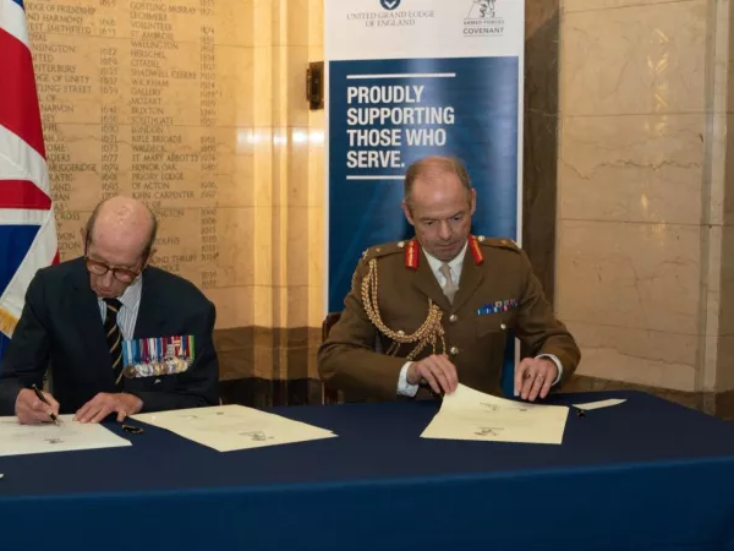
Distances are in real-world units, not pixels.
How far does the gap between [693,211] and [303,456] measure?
2754 millimetres

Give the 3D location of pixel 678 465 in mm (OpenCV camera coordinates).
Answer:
(665, 406, 2388)

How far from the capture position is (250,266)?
6.26 meters

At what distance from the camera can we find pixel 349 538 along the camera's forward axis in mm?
2200

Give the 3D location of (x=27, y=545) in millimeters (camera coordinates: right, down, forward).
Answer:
(-617, 490, 2040)

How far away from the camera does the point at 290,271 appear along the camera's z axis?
20.3 feet

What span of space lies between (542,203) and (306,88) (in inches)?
67.7

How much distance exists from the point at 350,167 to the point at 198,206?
5.01 ft

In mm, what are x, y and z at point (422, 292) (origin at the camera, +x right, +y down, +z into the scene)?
(161, 48, 3247)

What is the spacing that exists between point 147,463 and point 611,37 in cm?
322

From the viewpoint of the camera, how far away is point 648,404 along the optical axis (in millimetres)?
2983

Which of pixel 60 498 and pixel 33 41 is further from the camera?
pixel 33 41

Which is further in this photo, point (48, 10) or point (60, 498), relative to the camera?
point (48, 10)

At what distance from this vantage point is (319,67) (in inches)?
237

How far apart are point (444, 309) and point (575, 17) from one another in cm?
216

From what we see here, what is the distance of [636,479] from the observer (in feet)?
7.72

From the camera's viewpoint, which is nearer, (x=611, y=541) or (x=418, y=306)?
(x=611, y=541)

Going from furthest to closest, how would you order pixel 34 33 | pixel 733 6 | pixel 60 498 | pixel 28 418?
pixel 34 33, pixel 733 6, pixel 28 418, pixel 60 498

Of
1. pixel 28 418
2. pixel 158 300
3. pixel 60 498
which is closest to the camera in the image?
pixel 60 498

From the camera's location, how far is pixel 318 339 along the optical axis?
20.6 feet

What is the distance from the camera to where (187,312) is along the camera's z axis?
10.1 ft

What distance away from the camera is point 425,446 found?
247 centimetres

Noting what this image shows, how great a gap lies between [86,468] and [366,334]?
1.18 meters
